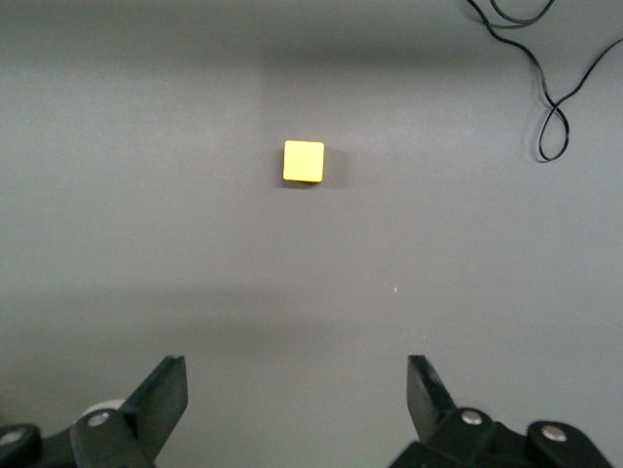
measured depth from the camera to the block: 19.2 in.
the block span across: 2.0 in.
